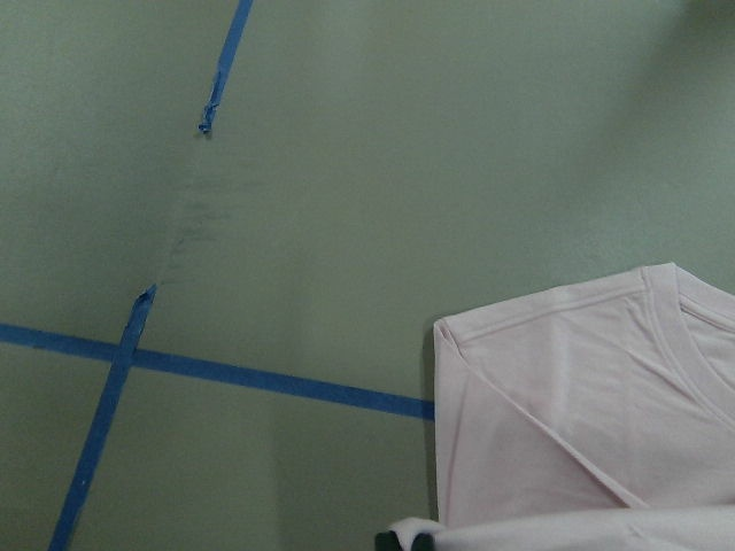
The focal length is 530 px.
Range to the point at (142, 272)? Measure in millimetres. 314 mm
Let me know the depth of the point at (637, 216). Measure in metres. 0.348 m
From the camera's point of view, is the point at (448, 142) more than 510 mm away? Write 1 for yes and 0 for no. 0
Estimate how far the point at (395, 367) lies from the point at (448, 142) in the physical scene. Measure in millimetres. 158 mm
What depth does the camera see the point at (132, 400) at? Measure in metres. 0.287 m
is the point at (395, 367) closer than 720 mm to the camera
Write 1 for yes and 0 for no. 1
